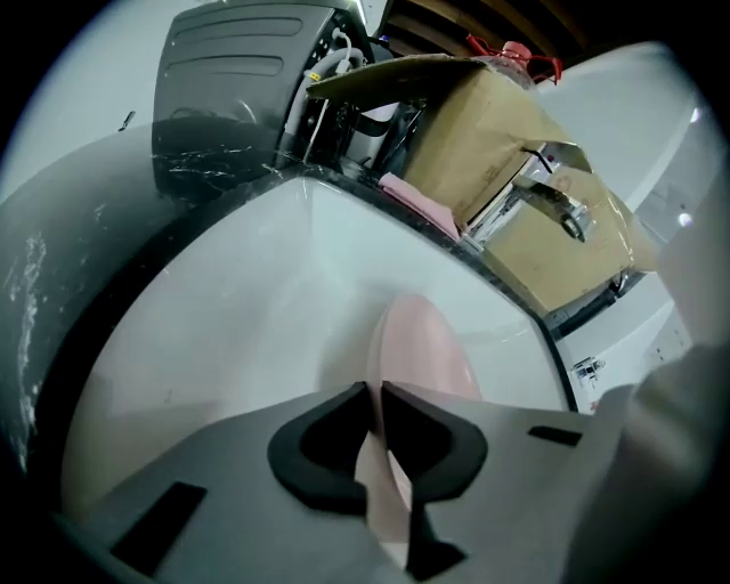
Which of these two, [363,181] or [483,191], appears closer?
[363,181]

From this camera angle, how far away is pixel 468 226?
0.705 feet

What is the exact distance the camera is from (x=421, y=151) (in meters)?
0.25

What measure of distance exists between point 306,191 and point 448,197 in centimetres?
21.8

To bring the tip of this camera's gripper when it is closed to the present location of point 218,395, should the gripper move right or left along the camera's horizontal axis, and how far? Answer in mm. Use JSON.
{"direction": "left", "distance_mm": 127}

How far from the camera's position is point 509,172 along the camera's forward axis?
17.0cm

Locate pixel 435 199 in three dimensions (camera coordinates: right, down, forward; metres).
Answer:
(0.110, -0.157, 0.249)

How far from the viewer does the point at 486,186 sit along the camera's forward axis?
0.21 m

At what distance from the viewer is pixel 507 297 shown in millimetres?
222

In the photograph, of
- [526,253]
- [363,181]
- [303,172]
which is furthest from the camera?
[526,253]

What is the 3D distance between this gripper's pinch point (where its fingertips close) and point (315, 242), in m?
0.15

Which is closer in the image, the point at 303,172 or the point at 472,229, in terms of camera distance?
the point at 303,172

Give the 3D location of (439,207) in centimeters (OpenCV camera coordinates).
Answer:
(10.5, -12.9, 22.5)

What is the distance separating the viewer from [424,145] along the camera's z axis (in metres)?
0.24

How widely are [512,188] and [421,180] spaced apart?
0.15 m

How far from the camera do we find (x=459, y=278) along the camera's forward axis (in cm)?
21.5

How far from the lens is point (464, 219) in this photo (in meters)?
0.24

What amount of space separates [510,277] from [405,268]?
21.8 centimetres

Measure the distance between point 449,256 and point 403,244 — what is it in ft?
0.20

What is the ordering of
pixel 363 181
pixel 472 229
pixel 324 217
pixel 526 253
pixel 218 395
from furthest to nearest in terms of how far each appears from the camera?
1. pixel 526 253
2. pixel 472 229
3. pixel 324 217
4. pixel 363 181
5. pixel 218 395

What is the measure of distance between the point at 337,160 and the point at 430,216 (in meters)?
0.13

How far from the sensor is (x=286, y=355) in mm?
150

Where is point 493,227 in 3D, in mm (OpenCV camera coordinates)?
(174, -94, 199)

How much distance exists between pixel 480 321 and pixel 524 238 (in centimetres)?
17.7

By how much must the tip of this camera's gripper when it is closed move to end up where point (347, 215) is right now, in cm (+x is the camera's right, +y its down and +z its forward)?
(-2.9, -13.8, 6.2)

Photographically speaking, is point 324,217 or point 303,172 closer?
point 303,172

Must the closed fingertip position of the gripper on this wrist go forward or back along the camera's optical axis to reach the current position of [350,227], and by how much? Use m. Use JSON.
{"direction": "forward", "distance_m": 0.073}
